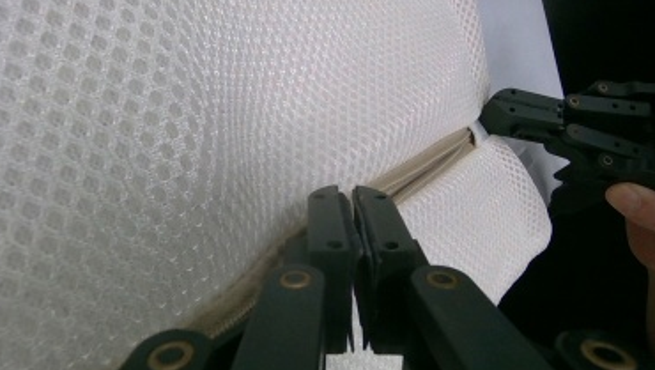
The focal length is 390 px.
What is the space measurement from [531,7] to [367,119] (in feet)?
0.90

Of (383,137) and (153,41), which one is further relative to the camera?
(383,137)

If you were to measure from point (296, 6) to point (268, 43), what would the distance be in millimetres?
21

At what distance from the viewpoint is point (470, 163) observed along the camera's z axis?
20.5cm

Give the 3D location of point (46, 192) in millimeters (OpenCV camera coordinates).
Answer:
(-59, 1, 78)

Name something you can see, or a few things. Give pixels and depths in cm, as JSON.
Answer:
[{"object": "zipper", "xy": [431, 165], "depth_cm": 18.8}]

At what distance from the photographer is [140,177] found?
79 mm

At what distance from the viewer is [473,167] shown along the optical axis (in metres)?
0.20

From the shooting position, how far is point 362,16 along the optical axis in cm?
16.2

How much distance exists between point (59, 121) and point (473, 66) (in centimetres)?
20.2

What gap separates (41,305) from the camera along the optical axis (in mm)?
75

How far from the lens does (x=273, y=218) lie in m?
0.10

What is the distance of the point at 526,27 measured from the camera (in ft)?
1.07

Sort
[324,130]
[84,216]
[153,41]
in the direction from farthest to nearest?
[324,130], [153,41], [84,216]

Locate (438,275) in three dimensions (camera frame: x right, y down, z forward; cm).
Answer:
(2.1, 1.7, 7.3)

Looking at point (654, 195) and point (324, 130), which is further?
point (654, 195)

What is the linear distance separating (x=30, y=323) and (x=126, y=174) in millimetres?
35

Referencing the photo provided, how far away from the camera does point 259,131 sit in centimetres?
10.0
